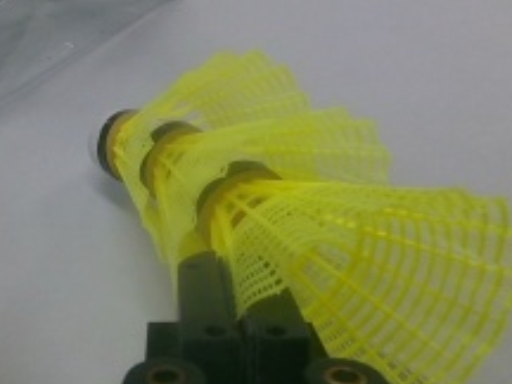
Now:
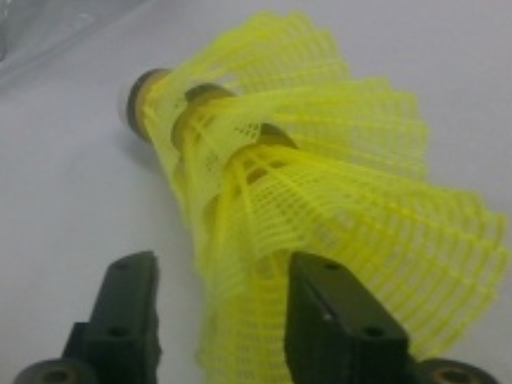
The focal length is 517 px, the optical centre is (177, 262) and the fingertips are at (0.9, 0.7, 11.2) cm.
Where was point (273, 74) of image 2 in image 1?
[238, 109]
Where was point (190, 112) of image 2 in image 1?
[159, 150]
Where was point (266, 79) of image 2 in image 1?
[231, 114]
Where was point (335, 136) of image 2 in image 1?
[301, 164]
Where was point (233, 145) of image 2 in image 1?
[203, 180]
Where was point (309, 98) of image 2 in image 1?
[273, 130]
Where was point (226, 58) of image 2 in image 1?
[191, 96]
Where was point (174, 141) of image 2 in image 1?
[143, 179]
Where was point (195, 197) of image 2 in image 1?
[169, 233]
